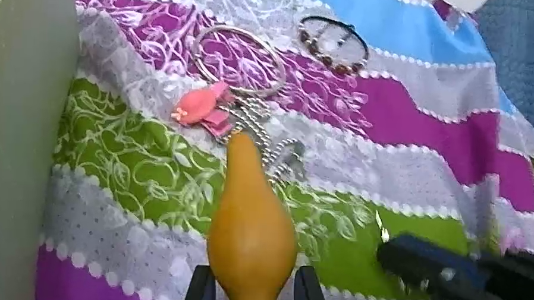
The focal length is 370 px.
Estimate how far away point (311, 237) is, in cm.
19.3
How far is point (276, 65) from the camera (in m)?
0.25
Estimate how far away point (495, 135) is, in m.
0.25
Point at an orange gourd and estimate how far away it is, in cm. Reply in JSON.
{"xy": [252, 231], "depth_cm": 10.7}
